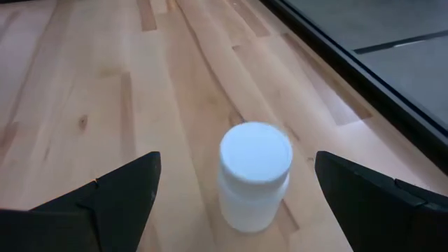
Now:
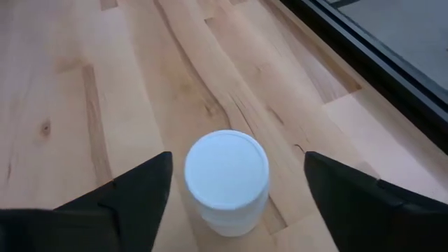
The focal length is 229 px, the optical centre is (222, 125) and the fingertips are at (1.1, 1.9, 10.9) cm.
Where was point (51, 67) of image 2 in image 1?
[94, 72]
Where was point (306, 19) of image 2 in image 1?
[324, 56]
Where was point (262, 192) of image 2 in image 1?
[283, 175]
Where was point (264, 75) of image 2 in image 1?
[283, 98]
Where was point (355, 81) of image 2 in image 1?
[366, 110]
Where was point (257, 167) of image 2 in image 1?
[282, 152]
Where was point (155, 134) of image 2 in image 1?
[181, 137]
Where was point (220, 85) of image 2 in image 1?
[242, 101]
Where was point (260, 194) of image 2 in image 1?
[281, 177]
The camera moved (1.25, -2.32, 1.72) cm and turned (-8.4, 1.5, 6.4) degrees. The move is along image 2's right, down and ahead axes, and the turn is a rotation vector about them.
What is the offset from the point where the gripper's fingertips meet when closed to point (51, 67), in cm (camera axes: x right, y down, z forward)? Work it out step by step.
Same point in image 1: (94, 72)
Lens distortion: small
Corrected for the turn = (94, 72) rotated by (8.4, -1.5, -6.4) degrees = (73, 50)
Disparity in x = 73 - 51 = 22 px
Pixels from centre = 73 - 222 = -149 px
Depth = (focal length × move right - pixels from centre × move ahead) / disparity = (229 × 1.25 - (-149) × 1.72) / 22 = (286.25 - (-256.28)) / 22 = 542.53 / 22 = 24.7 cm
Right of the camera ≈ -18.7 cm
Down from the camera ≈ -6.4 cm
Offset = (right, down, depth) - fingertips = (-18.7, -6.4, 24.7) - (1.1, 1.9, 10.9) = (-19.8, -8.3, 13.8) cm
Between the fingers? no
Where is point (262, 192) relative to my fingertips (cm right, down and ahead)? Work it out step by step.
Same point in image 1: (283, 175)
Lens distortion: small
Corrected for the turn = (283, 175) rotated by (8.4, -1.5, -6.4) degrees = (279, 134)
Disparity in y = 134 - 192 = -58 px
Pixels from centre = 134 - 125 = 9 px
Depth = (focal length × move down - pixels from centre × move ahead) / disparity = (229 × (-2.32) - 9 × 1.72) / (-58) = (-531.28 - 15.48) / (-58) = -546.76 / (-58) = 9.4 cm
Right of the camera = (x - centre x) × depth / focal length = (262 - 222) × 9.4 / 229 = 1.6 cm
Down from the camera = (y - centre y) × depth / focal length = (192 - 125) × 9.4 / 229 = 2.8 cm
Offset = (right, down, depth) - fingertips = (1.6, 2.8, 9.4) - (1.1, 1.9, 10.9) = (0.5, 0.9, -1.5) cm
Between the fingers? yes
